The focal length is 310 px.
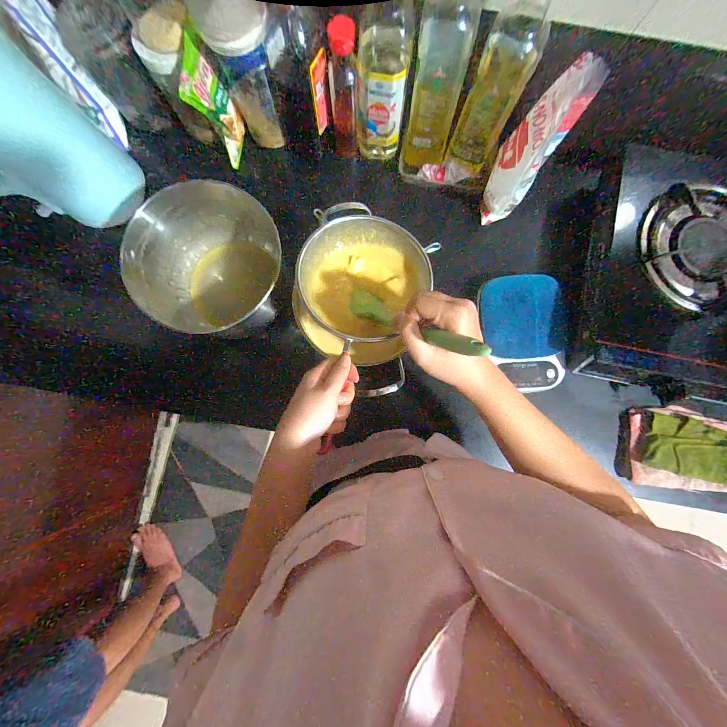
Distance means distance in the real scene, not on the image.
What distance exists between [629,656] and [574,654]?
0.083 feet

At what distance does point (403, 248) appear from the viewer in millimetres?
444

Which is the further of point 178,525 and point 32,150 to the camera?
point 178,525

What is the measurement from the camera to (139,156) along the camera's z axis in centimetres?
59.2

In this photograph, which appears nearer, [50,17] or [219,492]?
[50,17]

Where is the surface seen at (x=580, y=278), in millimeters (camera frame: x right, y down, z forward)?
(365, -143, 530)

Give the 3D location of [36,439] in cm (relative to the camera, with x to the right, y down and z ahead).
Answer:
(-72.4, 16.7, 69.7)

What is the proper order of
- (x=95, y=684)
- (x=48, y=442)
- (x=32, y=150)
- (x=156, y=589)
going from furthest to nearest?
(x=156, y=589)
(x=95, y=684)
(x=48, y=442)
(x=32, y=150)

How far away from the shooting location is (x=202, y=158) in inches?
22.74

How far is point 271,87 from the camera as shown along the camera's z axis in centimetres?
48.7

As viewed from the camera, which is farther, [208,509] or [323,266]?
[208,509]

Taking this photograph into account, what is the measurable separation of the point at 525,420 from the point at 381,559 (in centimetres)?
21.7

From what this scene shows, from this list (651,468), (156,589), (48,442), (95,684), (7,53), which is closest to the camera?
(7,53)

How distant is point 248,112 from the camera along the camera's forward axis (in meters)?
0.533

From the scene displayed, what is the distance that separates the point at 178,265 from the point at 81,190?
0.630 feet

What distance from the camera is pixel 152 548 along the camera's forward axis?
1.262 meters

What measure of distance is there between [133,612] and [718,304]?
1.689m

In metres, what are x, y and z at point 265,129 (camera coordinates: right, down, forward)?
(-0.175, -0.416, 0.559)

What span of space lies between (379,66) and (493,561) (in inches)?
26.50

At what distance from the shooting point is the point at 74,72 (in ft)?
1.608

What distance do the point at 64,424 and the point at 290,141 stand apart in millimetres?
819

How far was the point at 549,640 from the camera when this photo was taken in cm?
16.6

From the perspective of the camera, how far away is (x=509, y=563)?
20.5 cm
